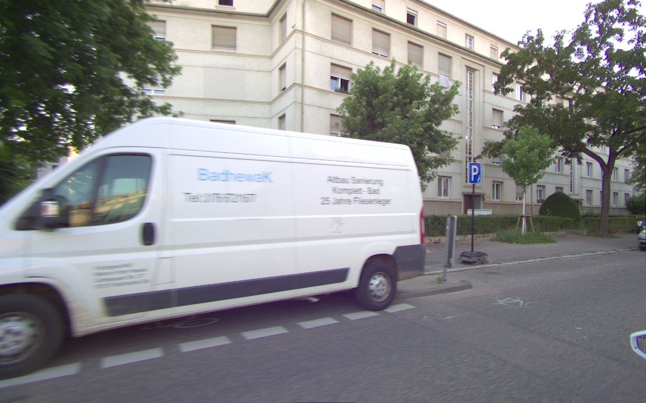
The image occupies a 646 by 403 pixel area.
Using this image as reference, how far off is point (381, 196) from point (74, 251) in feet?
12.1

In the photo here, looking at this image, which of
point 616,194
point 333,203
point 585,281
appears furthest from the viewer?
point 616,194

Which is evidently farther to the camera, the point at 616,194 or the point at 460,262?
the point at 616,194

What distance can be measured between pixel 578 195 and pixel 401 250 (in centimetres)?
4177

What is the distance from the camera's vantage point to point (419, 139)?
38.9 ft

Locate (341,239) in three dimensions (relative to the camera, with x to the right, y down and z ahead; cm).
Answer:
(21, 47, 451)

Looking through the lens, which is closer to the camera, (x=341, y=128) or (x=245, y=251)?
(x=245, y=251)

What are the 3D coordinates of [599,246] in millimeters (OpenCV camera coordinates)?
(11675, 1756, 14136)

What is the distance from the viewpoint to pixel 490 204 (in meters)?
28.3

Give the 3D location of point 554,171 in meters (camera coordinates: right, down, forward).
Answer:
(23.56, -3.21, 34.04)

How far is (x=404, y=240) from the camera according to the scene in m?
5.12

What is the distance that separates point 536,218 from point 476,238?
6079 millimetres

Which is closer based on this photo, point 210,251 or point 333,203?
point 210,251

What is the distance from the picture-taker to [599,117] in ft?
54.9

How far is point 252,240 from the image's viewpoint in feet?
12.7

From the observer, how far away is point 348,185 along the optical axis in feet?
15.3

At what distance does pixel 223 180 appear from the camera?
3.77m

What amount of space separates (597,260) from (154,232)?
473 inches

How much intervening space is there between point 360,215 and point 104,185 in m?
3.06

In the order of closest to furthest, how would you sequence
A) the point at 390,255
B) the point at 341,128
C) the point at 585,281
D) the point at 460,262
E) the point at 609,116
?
the point at 390,255
the point at 585,281
the point at 460,262
the point at 341,128
the point at 609,116

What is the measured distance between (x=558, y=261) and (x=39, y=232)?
11765mm

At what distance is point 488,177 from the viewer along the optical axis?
28.3m

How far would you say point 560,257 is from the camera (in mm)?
10926
